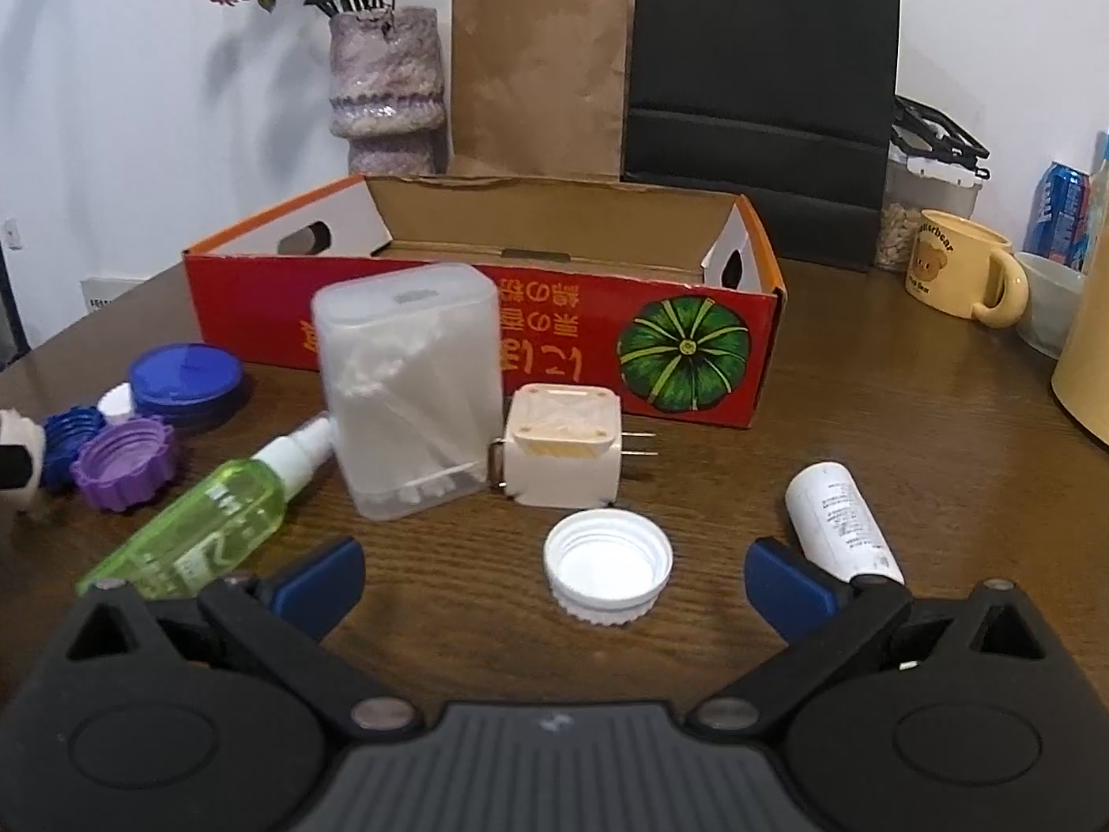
If the white screw cap located at x=606, y=567 were pushed directly away from the green spray bottle located at x=200, y=528, would it move to the left or right in the image? right
If motion from the vase located at x=386, y=85's position to the white screw cap located at x=606, y=567's position continued one more equal step, would it end up to the left or right of the white screw cap located at x=606, y=567? right
Which side edge of the image is the small white bottle located at x=840, y=520 not nearer to than the cream plug adapter located at x=560, y=455, right or left? left
